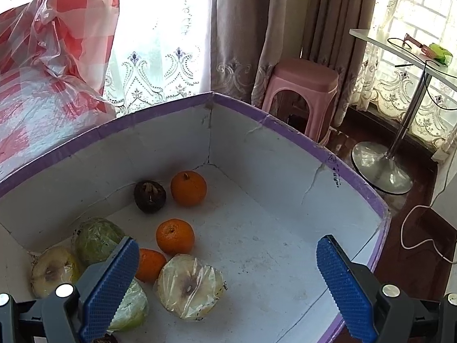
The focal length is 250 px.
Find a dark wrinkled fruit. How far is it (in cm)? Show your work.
Pixel: (149, 194)
Edges: (149, 180), (149, 213)
Span in the image = 213 - 180 = 33 px
Actual span ≈ 4.0 cm
Distance from the camera = focal length * actual span / span in the image = 250 * 4.0 / 33 = 30.3 cm
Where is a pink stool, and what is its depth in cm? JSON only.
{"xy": [311, 80], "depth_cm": 94.1}
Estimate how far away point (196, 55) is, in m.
1.058
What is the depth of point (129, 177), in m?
0.288
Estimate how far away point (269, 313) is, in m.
0.220
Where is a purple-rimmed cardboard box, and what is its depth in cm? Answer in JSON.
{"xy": [279, 192], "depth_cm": 28.9}
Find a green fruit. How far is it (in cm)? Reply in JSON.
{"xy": [97, 236], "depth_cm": 22.9}
